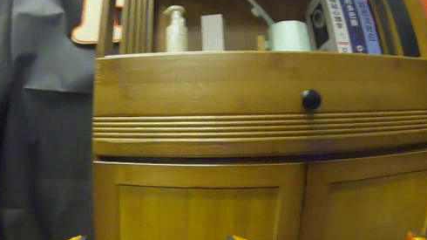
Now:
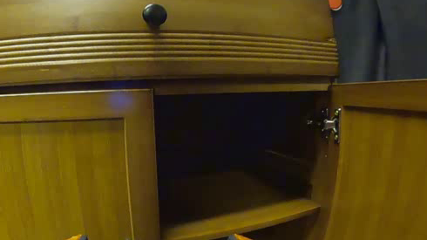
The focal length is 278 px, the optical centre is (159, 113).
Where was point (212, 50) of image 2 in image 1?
[352, 127]
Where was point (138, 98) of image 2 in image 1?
[293, 170]
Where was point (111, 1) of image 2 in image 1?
[270, 83]
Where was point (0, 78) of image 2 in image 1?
[174, 149]
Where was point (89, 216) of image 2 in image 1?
out of view
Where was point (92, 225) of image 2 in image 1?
out of view
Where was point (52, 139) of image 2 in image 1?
[217, 203]
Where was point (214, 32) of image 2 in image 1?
[355, 110]
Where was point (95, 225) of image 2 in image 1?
out of view
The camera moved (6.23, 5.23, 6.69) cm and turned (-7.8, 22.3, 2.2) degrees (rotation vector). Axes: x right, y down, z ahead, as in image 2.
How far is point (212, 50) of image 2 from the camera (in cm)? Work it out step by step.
In image 1: (352, 127)
Lens distortion: too large to triangulate
Depth ≈ 33.2 cm
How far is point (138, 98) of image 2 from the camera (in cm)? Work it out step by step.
In image 1: (293, 170)
Lens distortion: too large to triangulate
Depth ≈ 31.6 cm
